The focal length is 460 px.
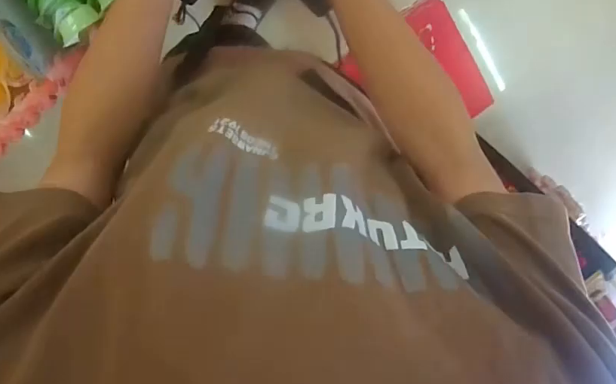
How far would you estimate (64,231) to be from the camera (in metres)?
0.25

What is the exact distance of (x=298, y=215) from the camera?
0.27 metres

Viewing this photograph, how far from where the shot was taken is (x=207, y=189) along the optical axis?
261 millimetres

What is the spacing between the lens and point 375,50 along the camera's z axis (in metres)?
0.37

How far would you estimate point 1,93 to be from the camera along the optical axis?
1.809 feet

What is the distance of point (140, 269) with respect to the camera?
21.4 centimetres

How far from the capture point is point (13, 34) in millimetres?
456

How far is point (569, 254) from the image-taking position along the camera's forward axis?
0.30 m

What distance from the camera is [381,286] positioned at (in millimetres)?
229

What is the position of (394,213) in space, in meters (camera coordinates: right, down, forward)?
(0.059, 0.015, 0.316)
